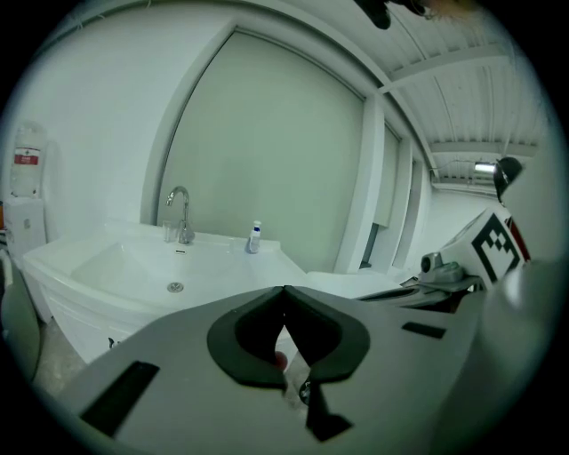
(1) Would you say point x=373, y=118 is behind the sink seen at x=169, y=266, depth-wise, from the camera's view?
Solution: yep
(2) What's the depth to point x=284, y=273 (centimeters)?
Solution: 51 centimeters
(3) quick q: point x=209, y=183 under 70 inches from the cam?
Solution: yep
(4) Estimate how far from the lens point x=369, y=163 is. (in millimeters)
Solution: 1065 millimeters
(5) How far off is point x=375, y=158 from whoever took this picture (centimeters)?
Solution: 104 centimeters
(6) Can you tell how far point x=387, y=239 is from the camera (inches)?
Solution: 63 inches
